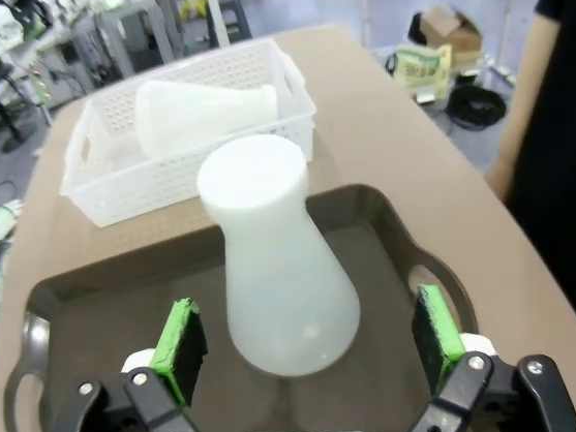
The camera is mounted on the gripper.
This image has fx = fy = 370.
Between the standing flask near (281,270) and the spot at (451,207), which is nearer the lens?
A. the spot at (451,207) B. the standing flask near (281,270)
B
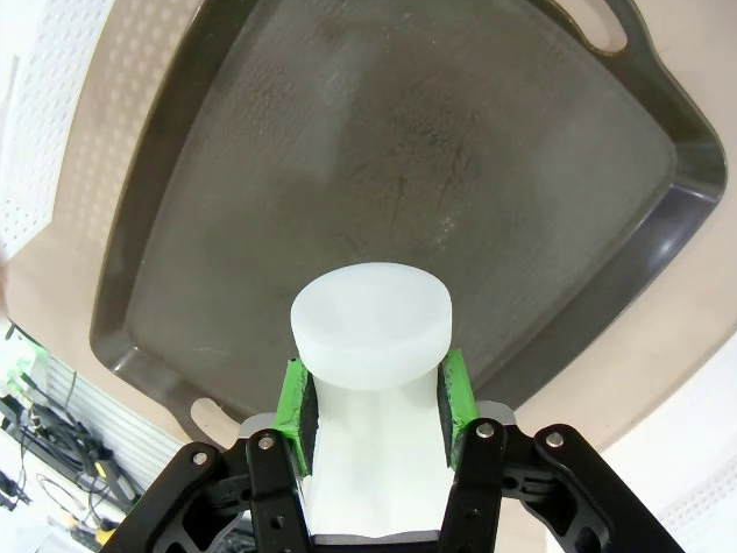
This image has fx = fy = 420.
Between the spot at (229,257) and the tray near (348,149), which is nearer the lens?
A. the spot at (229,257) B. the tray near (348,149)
B
